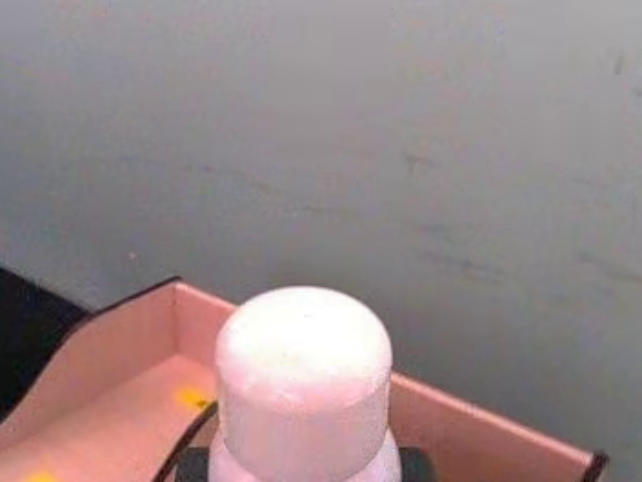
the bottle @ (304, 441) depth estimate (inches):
4.9
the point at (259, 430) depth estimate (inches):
4.9
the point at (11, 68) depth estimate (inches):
25.7
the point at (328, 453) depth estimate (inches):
5.0
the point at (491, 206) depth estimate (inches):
16.5
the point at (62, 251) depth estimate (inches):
27.9
